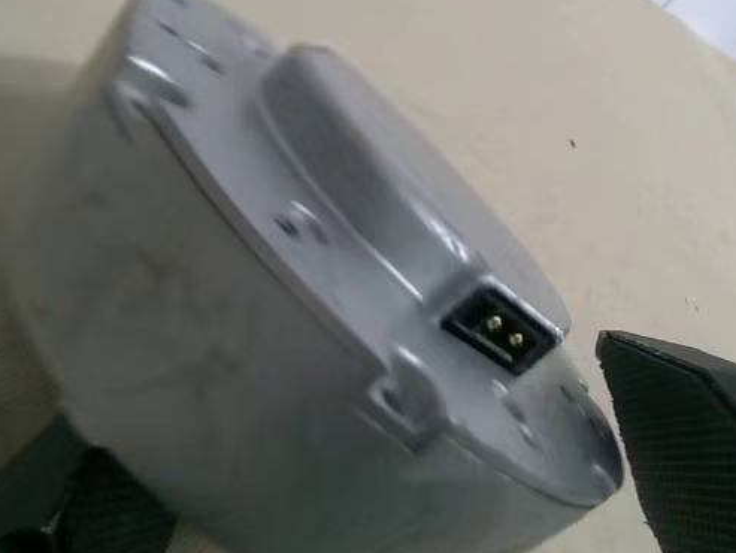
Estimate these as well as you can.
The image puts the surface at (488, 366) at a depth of 2.8 in.
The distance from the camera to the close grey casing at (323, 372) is 2.2 in.
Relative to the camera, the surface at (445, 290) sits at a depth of 2.6 in.
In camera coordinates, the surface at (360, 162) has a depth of 2.6 in.
